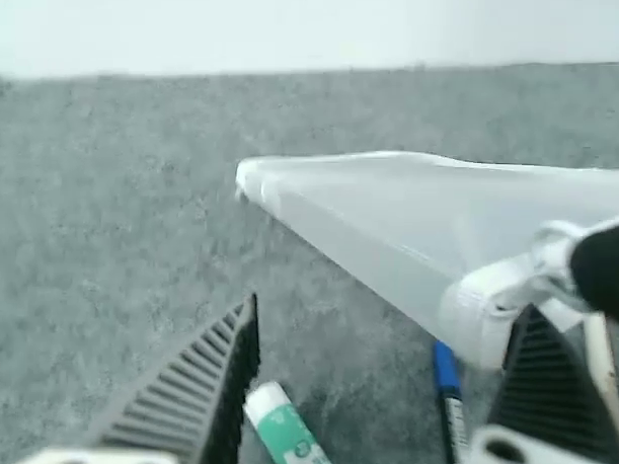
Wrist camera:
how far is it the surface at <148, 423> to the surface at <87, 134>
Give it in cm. 37.9 centimetres
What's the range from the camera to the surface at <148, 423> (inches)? 3.2 inches
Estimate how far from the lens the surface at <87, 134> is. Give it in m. 0.401 metres
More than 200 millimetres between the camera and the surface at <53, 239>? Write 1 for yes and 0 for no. 1
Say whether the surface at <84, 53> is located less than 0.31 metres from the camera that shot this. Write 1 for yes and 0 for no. 0
